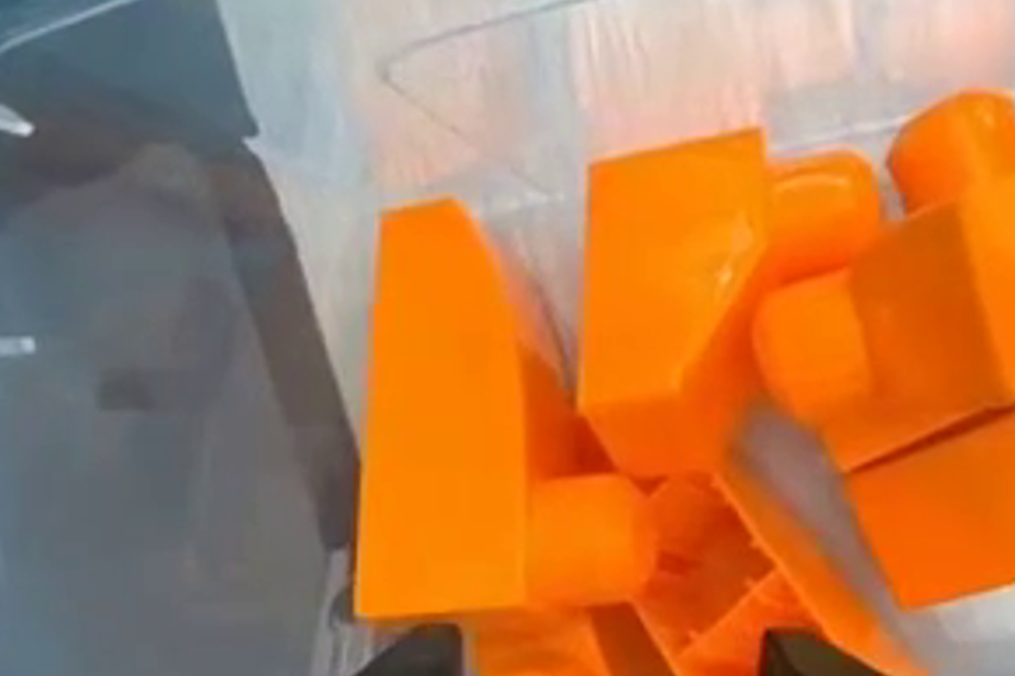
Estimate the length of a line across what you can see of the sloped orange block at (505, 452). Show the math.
Real size ≈ 6.7 cm
Endpoints: (505, 274), (505, 607)
Size in the image = 607 - 274 = 333 px
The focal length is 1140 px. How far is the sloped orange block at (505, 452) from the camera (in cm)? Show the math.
Distance from the camera = focal length * real size / size in the image = 1140 * 6.7 / 333 = 22.9 cm
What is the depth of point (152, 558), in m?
0.207
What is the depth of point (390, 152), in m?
0.291
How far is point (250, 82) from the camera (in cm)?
30.3
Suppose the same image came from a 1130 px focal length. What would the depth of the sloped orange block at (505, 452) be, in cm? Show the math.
Distance from the camera = focal length * real size / size in the image = 1130 * 6.7 / 333 = 22.7 cm
